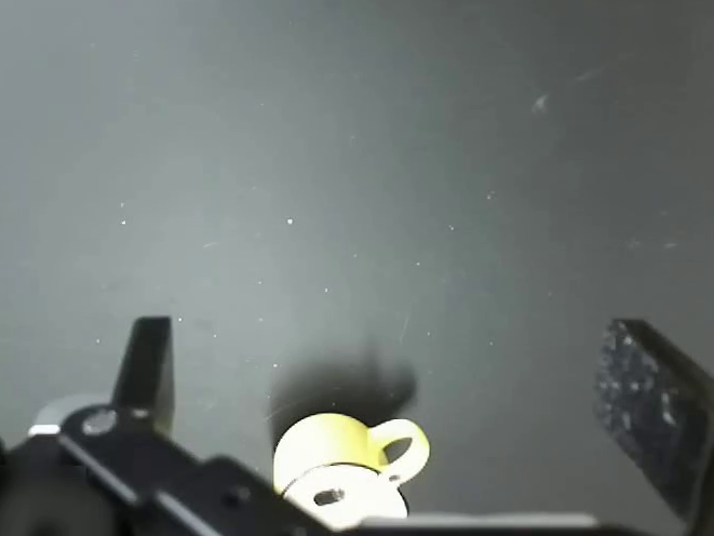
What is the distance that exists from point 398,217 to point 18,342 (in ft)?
0.990

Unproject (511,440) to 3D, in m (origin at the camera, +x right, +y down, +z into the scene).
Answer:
(0.122, 0.139, 0.668)

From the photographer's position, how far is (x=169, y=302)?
0.585 m

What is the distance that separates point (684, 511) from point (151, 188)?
46.9 cm

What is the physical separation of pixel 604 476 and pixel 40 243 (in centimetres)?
49.1

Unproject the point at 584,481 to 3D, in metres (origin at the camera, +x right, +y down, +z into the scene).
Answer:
(0.184, 0.176, 0.692)

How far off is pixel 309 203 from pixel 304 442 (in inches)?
7.02

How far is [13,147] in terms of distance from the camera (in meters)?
0.529

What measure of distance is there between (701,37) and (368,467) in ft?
1.231

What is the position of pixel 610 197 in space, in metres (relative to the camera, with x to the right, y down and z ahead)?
(0.183, -0.052, 0.614)

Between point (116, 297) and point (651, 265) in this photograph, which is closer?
point (116, 297)

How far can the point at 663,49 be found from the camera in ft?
1.917

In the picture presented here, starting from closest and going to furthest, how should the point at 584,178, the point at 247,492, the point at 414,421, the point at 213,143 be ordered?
the point at 247,492, the point at 213,143, the point at 584,178, the point at 414,421

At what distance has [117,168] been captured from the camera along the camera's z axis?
1.792 feet

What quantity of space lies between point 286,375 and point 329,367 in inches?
1.34

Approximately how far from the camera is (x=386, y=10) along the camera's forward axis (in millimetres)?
544

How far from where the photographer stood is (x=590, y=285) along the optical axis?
0.634 metres

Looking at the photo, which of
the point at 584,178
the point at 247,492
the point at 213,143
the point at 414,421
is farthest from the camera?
the point at 414,421

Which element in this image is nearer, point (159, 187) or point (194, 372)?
point (159, 187)

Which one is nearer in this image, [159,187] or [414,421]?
[159,187]

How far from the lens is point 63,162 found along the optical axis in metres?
0.539

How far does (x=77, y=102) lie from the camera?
527 mm

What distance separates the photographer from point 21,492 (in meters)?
0.104
